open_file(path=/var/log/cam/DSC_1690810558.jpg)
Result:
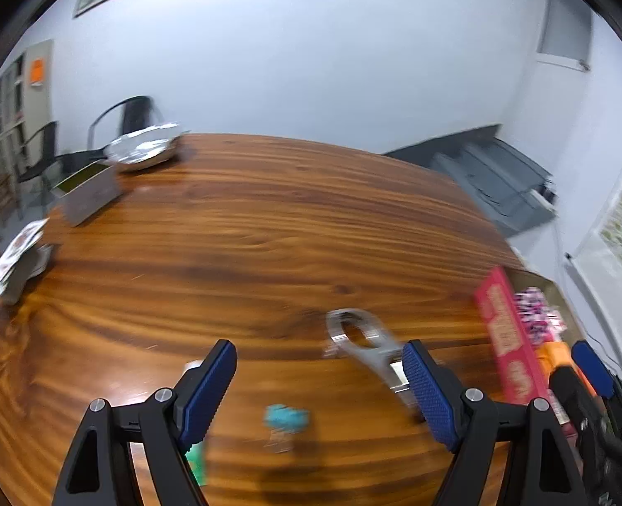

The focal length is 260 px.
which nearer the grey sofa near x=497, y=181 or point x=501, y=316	Point x=501, y=316
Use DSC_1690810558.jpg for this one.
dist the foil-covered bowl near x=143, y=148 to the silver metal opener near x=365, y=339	634 mm
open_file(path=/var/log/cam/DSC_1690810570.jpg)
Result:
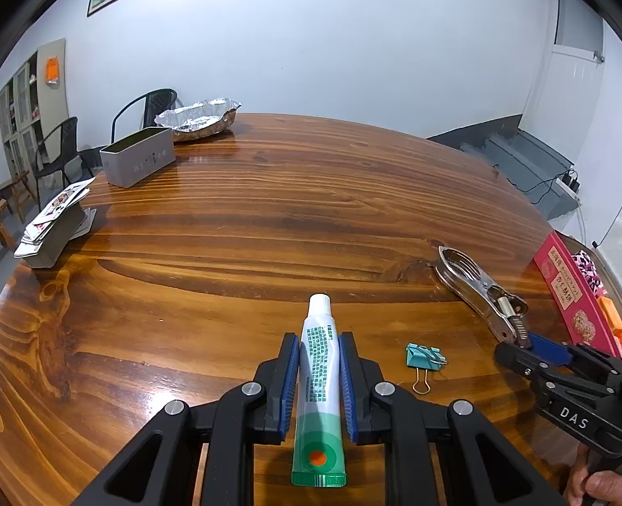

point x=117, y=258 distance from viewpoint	196 mm
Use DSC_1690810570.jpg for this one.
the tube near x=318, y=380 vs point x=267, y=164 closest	The tube near x=318, y=380
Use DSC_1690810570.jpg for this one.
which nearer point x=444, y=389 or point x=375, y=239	Point x=444, y=389
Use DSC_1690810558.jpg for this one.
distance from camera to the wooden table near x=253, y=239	310 mm
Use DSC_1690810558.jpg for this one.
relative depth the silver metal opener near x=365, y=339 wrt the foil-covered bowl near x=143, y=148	-266 mm
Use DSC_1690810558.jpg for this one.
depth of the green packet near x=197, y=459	123 mm
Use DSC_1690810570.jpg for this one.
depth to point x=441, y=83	1331 mm
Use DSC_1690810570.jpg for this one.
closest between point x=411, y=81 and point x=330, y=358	Point x=330, y=358
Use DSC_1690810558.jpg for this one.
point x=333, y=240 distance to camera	334 mm
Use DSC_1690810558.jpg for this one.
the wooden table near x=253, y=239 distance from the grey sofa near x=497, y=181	1618 mm
